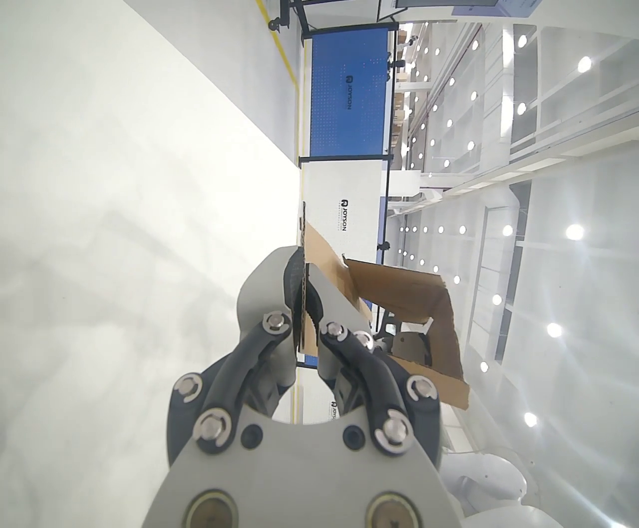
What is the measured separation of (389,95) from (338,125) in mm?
678

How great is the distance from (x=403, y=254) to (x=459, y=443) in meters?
4.628

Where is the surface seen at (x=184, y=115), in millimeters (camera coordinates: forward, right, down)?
(232, -121, -154)

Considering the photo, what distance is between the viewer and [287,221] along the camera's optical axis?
25.15 inches

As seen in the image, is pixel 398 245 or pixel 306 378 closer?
pixel 306 378

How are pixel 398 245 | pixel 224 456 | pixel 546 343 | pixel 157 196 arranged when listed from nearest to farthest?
pixel 224 456 < pixel 157 196 < pixel 546 343 < pixel 398 245

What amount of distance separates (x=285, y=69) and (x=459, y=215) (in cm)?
518.1

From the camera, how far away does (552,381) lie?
351.4 centimetres

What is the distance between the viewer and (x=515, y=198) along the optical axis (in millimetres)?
4202

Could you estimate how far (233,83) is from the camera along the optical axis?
145.1cm

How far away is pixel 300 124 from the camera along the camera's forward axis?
9.982ft

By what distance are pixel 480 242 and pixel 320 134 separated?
4.306 meters

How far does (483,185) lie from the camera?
4.615 m

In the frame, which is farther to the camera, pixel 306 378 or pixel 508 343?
pixel 508 343

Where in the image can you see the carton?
(399, 300)

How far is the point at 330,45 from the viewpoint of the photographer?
2.865 meters

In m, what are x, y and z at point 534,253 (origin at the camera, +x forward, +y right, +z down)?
(3.898, 3.943, -0.266)

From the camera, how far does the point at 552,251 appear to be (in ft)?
11.753
